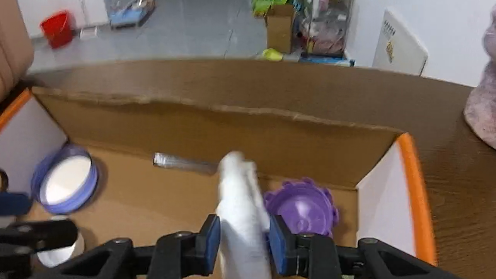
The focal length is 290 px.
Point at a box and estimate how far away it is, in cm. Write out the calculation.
Position in the image: (280, 16)
Endpoints: (266, 27), (292, 29)
Span in pixels = √((292 − 266)² + (29 − 27)²) = 26 px
True span ≈ 17.0 cm
Depth = focal length × true span / span in pixels = 290 × 17.0 / 26 = 189.6 cm
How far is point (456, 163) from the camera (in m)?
0.246
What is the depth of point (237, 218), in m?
0.152
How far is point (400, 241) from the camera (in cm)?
14.2
